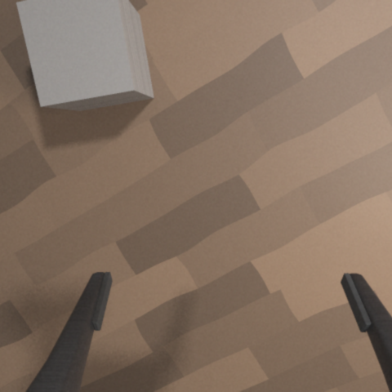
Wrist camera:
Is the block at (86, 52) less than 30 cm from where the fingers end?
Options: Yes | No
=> Yes
